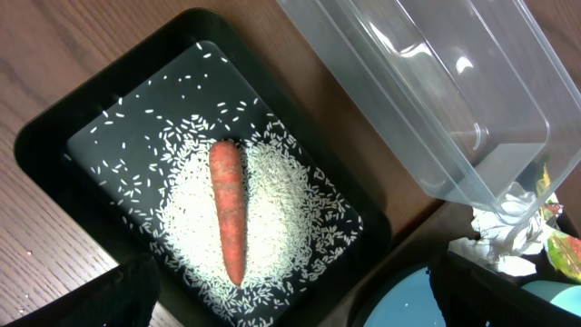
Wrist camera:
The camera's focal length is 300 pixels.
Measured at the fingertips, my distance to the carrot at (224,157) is 172 millimetres.
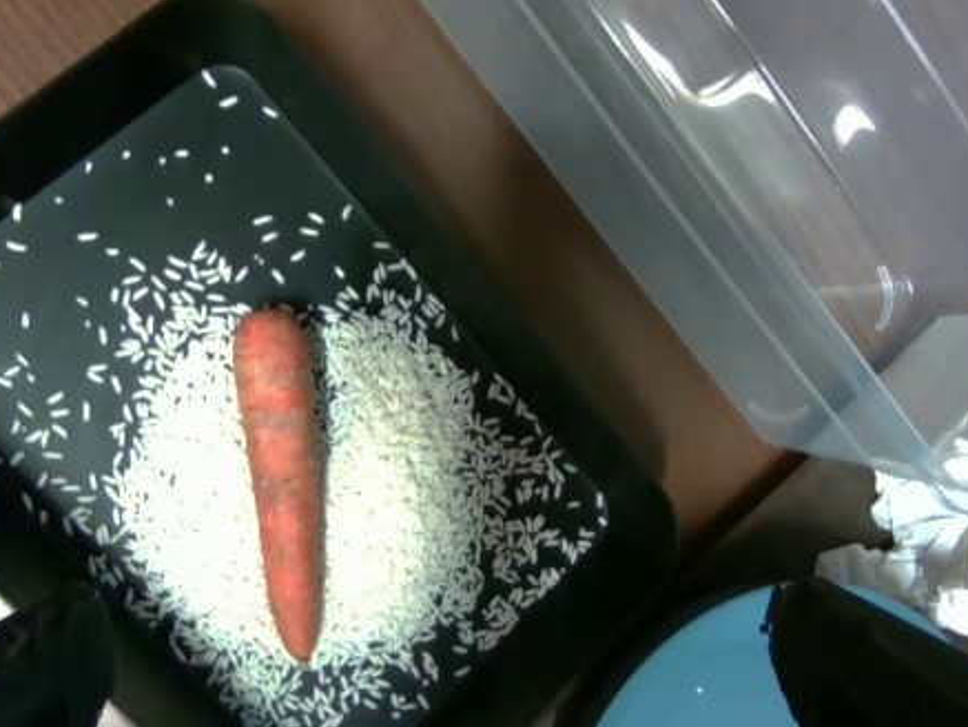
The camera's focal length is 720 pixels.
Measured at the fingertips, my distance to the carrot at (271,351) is 173 millimetres.
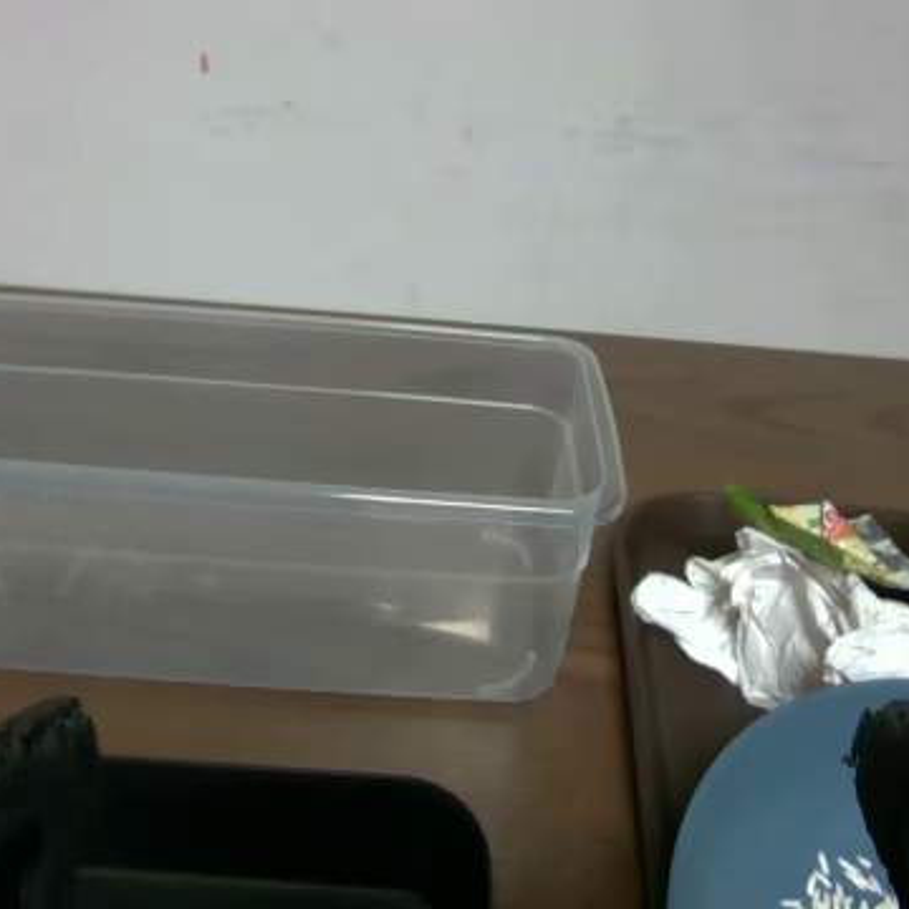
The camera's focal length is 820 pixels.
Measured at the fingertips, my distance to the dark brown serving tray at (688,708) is 239 millimetres.
